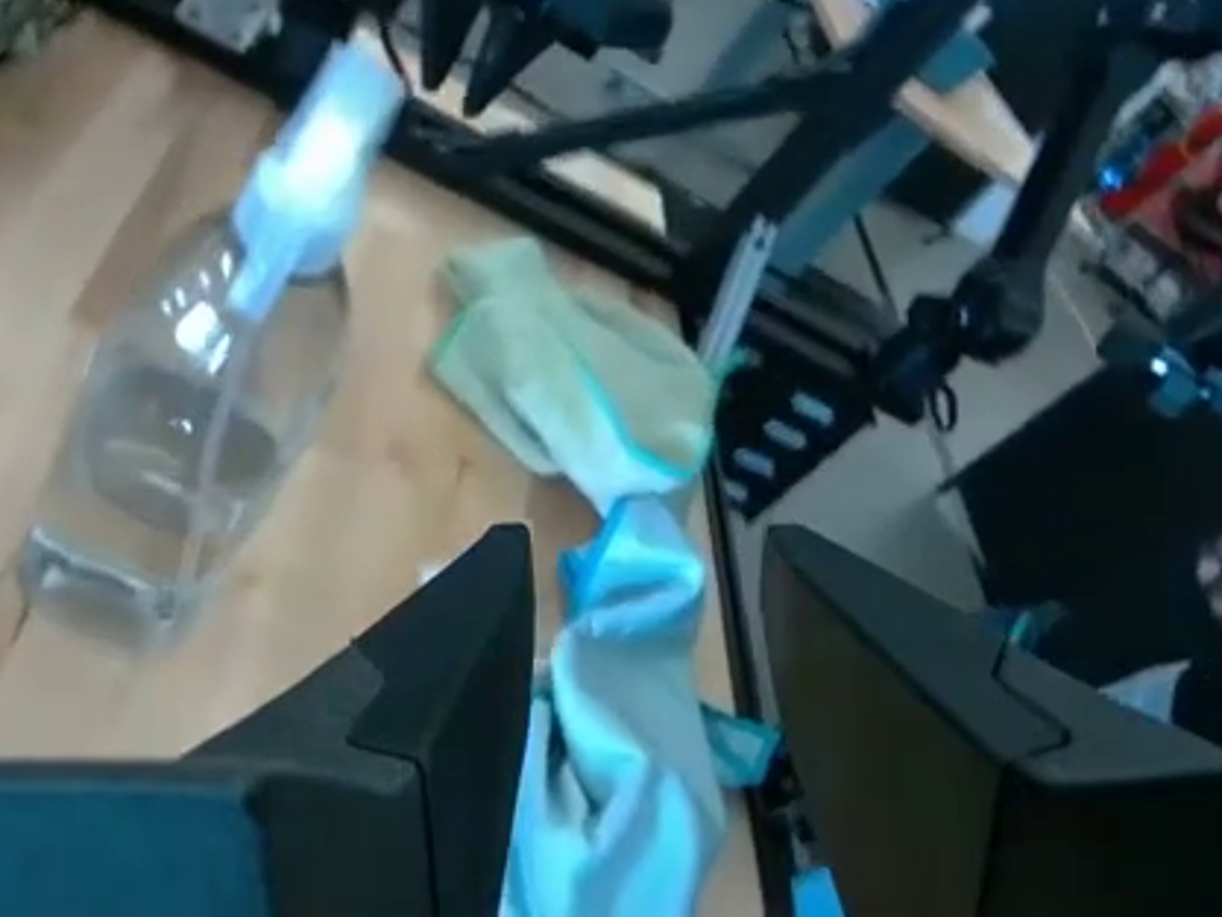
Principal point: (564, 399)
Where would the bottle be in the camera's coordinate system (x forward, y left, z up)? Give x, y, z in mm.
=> (285, 105, 10)
